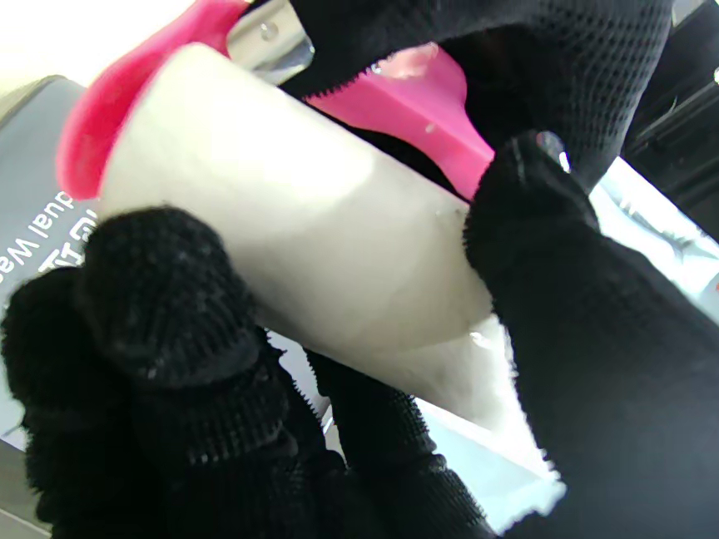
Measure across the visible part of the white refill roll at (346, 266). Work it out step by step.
True size: about 4.6 cm
Opposite edges: (300, 342), (406, 168)
Size in pixels = sqrt((406 - 300)^2 + (342 - 168)^2) = 204 px
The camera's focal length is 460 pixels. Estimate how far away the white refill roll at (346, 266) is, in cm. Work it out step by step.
Depth = focal length * true size / size in pixels = 460 * 4.6 / 204 = 10.4 cm
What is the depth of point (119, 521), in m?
0.087
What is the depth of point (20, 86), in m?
0.250
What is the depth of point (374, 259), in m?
0.097
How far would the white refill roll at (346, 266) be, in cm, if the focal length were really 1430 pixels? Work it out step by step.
Depth = focal length * true size / size in pixels = 1430 * 4.6 / 204 = 32.2 cm
